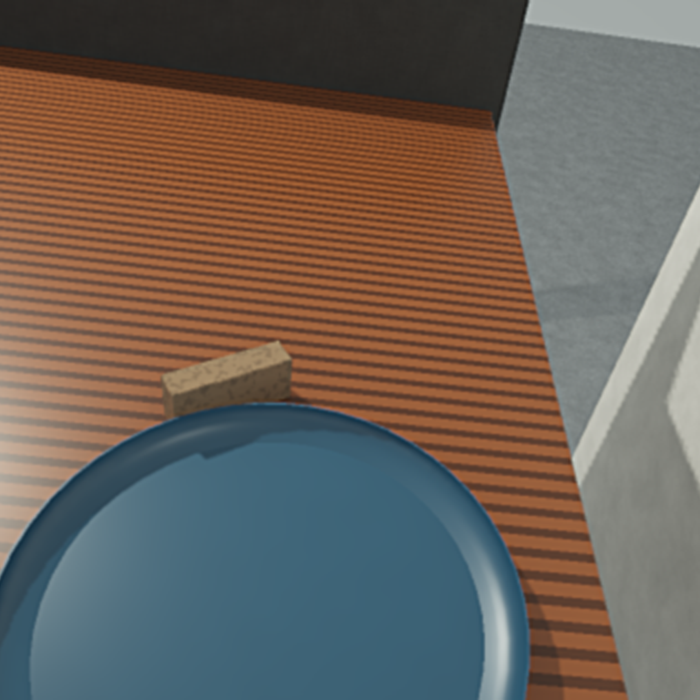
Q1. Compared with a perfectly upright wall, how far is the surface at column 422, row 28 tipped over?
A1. 0°

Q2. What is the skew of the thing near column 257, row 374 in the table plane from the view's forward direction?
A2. 55°

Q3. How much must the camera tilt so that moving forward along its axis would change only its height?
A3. 49°

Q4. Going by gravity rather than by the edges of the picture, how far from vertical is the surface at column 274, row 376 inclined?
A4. 1°

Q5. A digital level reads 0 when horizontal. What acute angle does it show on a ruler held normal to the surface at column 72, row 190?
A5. 90°

